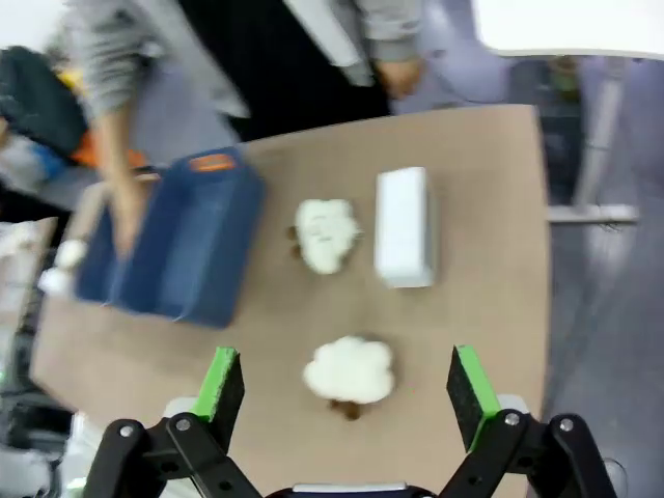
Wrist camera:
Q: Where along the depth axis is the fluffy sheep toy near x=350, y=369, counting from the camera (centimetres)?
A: 39.7 cm
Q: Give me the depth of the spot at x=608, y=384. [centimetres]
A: 87.8 cm
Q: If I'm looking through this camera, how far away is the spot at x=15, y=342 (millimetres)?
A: 1335 mm
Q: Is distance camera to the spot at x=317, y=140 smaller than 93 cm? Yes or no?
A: yes
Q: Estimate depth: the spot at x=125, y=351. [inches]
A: 24.8 in
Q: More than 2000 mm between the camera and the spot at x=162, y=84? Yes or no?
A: yes
